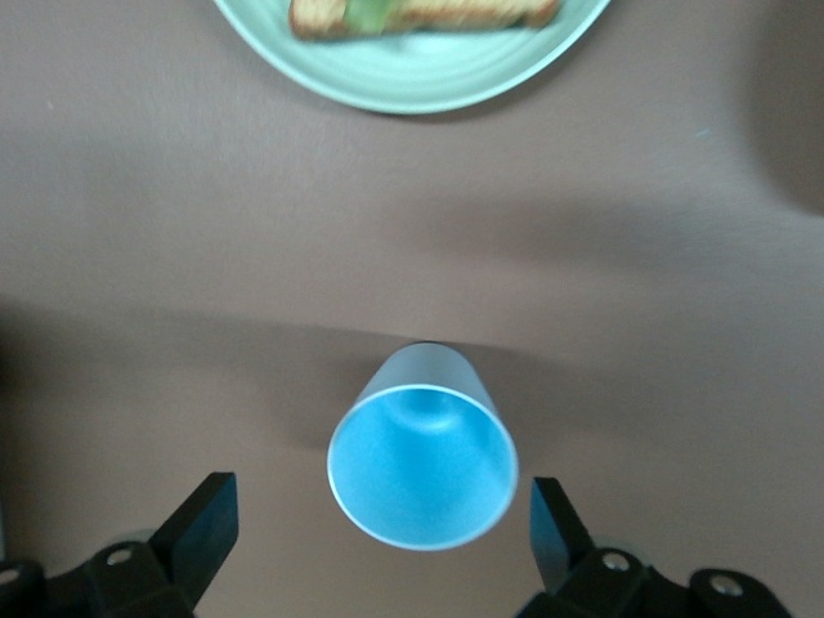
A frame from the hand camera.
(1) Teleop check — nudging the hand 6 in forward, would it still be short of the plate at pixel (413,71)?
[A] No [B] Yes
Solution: [A]
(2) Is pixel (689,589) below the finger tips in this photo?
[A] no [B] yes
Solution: [B]
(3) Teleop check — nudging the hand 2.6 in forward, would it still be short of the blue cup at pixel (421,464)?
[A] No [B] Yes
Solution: [B]
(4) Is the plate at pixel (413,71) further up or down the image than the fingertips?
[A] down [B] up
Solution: [B]
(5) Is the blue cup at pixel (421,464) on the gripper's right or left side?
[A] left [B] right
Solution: [B]
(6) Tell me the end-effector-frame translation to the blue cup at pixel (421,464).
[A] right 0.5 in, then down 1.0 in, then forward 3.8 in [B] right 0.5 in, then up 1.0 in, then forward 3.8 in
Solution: [A]
